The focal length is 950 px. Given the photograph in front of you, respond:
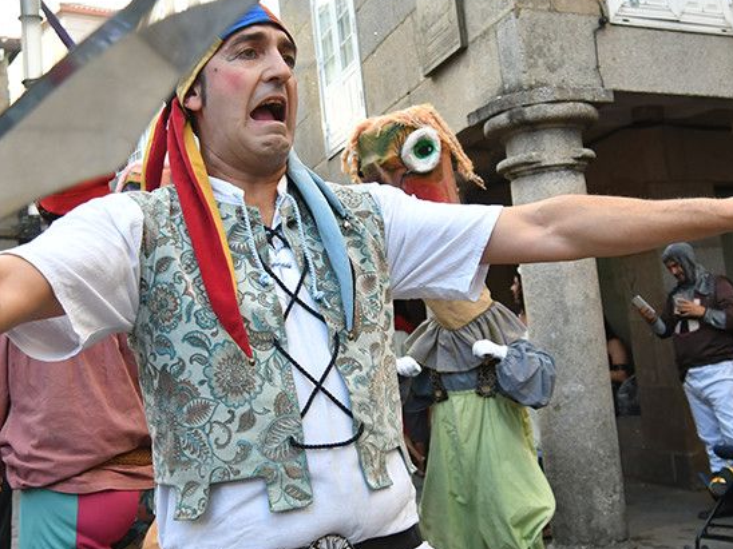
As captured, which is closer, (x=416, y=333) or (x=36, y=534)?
(x=36, y=534)

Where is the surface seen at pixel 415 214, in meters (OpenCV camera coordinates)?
(0.11, -0.14, 2.16)

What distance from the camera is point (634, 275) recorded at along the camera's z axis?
865 cm

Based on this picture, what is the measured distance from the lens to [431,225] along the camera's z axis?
7.04 feet

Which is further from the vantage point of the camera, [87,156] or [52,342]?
[52,342]

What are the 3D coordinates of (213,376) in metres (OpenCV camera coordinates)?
(-0.28, 0.19, 1.74)

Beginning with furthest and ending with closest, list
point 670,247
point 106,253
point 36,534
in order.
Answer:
1. point 670,247
2. point 36,534
3. point 106,253

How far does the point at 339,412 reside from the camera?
1812 mm

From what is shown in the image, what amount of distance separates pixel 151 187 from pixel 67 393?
1236 millimetres

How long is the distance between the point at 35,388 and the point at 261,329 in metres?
1.69

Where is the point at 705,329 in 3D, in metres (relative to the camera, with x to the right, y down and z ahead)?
(2.47, 0.40, 6.82)

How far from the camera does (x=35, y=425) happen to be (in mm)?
3145

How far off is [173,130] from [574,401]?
164 inches

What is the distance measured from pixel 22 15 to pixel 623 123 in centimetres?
687

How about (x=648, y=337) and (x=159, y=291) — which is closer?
(x=159, y=291)

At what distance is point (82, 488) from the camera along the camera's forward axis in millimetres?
3082

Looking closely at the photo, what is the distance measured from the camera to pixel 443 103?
22.5 feet

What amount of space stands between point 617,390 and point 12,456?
6572 mm

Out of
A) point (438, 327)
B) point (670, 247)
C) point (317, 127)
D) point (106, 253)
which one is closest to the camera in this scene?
point (106, 253)

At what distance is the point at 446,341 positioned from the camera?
15.0 ft

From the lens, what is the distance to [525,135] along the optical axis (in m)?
5.82

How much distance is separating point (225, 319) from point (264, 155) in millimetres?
407

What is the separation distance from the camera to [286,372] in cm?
179
